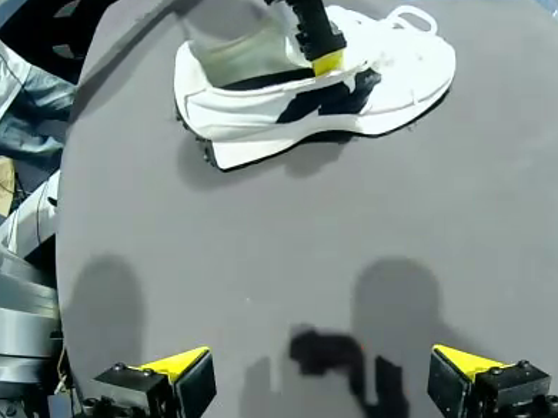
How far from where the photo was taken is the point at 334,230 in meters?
0.258

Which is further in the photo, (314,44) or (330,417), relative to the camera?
(314,44)

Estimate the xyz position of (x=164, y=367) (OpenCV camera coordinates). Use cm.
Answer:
(-4.0, 5.1, 8.7)

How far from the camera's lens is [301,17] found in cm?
21.6

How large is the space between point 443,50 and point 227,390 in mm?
422

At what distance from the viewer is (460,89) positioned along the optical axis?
0.957 feet

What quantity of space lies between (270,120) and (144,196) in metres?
0.167

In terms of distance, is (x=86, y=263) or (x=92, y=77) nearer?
(x=86, y=263)

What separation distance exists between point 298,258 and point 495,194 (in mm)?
198

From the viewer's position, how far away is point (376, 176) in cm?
26.9

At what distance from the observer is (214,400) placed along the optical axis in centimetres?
22.1

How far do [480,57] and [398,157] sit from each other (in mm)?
225

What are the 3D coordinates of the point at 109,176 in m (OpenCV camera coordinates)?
(-0.224, -0.048, 0.353)

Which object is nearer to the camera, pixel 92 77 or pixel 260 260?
pixel 260 260

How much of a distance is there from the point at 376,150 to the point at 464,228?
4.43 inches

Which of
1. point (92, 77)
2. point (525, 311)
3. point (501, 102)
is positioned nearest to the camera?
point (525, 311)

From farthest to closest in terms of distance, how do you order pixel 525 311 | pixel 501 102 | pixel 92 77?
pixel 92 77
pixel 501 102
pixel 525 311

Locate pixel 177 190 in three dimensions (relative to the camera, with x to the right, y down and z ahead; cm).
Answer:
(-10.9, -2.2, 31.4)

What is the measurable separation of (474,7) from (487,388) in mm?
577

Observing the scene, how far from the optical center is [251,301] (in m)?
0.249

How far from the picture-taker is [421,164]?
0.264m

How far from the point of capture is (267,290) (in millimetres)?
250

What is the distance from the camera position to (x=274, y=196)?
28.4cm
